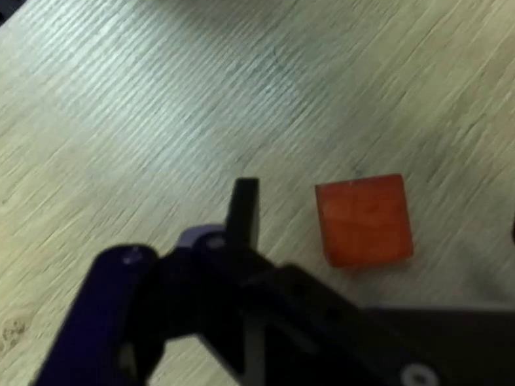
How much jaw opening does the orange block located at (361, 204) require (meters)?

about 0.041 m

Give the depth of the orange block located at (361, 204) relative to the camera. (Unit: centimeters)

about 22.5 cm

